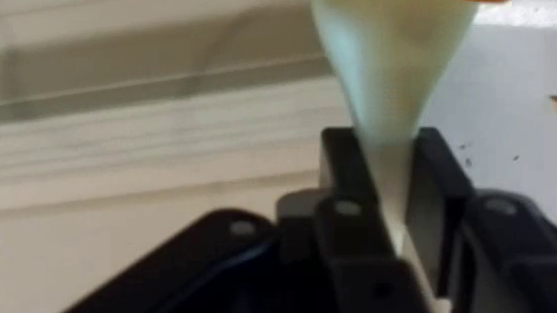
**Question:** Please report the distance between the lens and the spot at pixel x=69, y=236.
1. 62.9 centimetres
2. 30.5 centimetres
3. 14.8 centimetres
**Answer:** 2

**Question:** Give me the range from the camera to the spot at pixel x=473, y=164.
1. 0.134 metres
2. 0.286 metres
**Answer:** 2

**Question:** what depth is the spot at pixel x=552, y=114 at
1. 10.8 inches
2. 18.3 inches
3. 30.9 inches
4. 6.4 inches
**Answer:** 1

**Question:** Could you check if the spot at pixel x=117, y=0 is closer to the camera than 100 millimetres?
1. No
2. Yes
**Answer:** 1

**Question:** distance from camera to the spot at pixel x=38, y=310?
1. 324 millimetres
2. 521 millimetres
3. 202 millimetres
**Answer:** 1

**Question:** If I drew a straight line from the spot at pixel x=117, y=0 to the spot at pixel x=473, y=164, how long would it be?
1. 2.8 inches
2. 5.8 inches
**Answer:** 2

